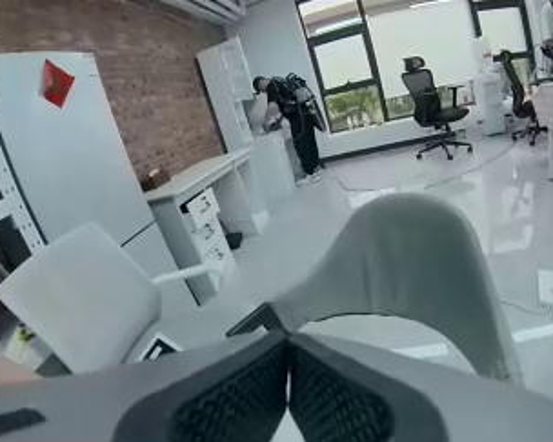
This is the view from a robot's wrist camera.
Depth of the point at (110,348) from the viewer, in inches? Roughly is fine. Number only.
31
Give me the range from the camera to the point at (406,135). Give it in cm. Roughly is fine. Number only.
373
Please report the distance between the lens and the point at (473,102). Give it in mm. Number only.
3328
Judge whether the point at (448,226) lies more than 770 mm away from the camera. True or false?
false
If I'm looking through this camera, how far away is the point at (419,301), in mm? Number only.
502
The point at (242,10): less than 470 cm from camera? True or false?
true
